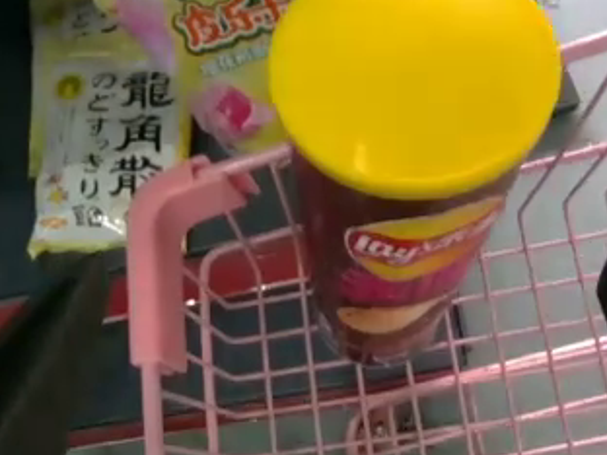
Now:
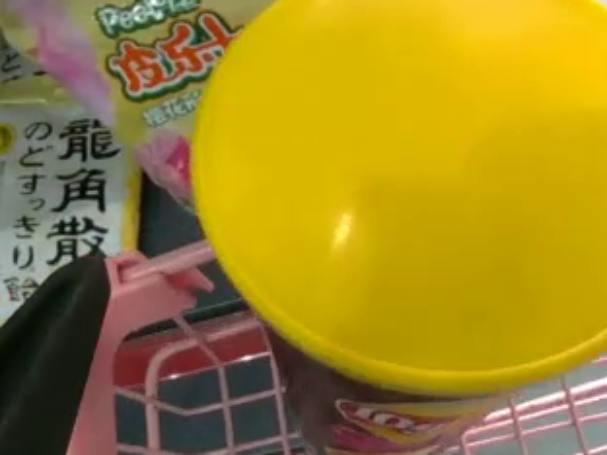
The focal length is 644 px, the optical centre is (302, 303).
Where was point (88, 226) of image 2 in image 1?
[145, 164]
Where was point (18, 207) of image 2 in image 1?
[86, 145]
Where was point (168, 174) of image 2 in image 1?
[217, 119]
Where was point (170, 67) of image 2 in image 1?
[225, 26]
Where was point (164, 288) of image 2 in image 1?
[226, 187]
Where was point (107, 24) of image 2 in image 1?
out of view
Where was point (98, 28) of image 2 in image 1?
out of view
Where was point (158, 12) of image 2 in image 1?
out of view
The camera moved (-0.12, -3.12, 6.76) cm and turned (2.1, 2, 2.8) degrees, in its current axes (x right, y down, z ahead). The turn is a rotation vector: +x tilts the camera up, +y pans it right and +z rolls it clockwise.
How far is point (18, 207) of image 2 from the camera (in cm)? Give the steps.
Match in image 1: (86, 145)
Lens distortion: small
Without the rotation = (86, 145) rotated by (-2.1, -2, -2.8) degrees = (56, 179)
Disparity in x = 56 - 18 = 38 px
Pixels from centre = 56 - 302 = -246 px
Depth = (focal length × move right - pixels from centre × move ahead) / disparity = (644 × (-0.12) - (-246) × 6.76) / 38 = (-77.28 - (-1662.96)) / 38 = 1585.68 / 38 = 41.7 cm
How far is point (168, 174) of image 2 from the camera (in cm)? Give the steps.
Match in image 1: (217, 119)
Lens distortion: small
Without the rotation = (217, 119) rotated by (-2.1, -2, -2.8) degrees = (187, 148)
Disparity in y = 148 - 174 = -26 px
Pixels from centre = 148 - 303 = -155 px
Depth = (focal length × move down - pixels from centre × move ahead) / disparity = (644 × (-3.12) - (-155) × 6.76) / (-26) = (-2009.28 - (-1047.8)) / (-26) = -961.48 / (-26) = 37.0 cm
